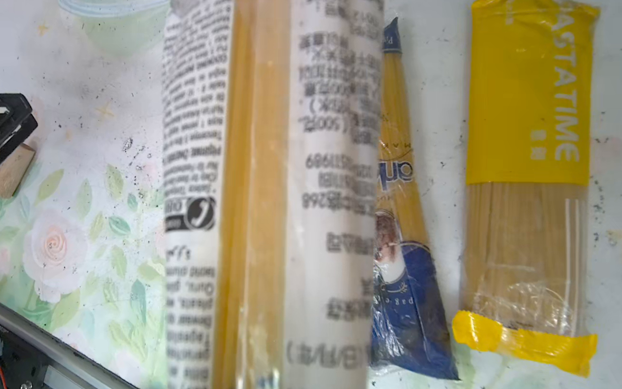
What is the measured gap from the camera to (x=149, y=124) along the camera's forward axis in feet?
1.213

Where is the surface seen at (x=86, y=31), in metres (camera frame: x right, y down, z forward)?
(-0.312, -0.211, 0.407)

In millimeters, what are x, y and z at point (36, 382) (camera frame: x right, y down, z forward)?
(-338, 216, 347)

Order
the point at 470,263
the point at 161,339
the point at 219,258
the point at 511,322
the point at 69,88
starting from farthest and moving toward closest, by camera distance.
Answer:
the point at 69,88 → the point at 161,339 → the point at 470,263 → the point at 511,322 → the point at 219,258

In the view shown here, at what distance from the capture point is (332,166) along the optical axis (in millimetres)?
71

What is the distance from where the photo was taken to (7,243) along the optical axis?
0.390 metres

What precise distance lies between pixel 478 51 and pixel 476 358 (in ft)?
0.785

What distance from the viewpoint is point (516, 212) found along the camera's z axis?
0.265 metres

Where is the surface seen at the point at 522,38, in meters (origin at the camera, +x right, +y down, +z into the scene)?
(0.162, -0.114, 0.282)

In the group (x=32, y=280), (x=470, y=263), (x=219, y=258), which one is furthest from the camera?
(x=32, y=280)

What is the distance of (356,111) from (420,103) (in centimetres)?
26.5

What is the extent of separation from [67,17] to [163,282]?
38.4cm

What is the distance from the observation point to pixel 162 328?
0.337m

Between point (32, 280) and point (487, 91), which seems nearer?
point (487, 91)

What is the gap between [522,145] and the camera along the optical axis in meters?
0.270

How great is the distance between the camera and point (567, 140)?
0.867 ft

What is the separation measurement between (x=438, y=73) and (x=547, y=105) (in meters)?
0.088

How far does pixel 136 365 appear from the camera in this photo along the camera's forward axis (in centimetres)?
33.7

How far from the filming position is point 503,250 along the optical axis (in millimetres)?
264

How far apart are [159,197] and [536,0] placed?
39.0 centimetres

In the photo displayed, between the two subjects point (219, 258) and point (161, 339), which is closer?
point (219, 258)

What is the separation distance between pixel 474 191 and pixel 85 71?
47.7 cm
